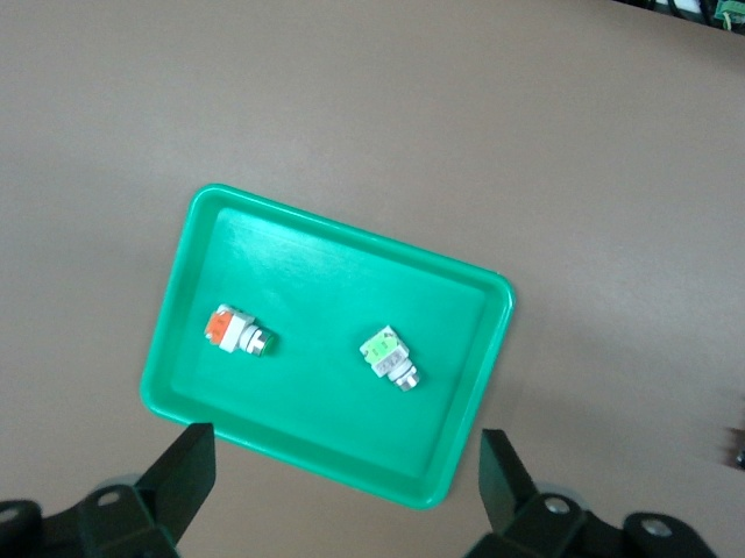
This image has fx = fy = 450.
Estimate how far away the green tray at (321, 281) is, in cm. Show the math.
Physical span ≈ 33.6 cm
Edges: (164, 297), (479, 398)
Span in pixels = √((479 - 164)² + (398 - 297)²) = 331 px
Depth = focal length × physical span / span in pixels = 450 × 33.6 / 331 = 45.7 cm
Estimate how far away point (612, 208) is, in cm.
44.5
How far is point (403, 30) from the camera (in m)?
0.45
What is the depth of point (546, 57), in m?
0.44
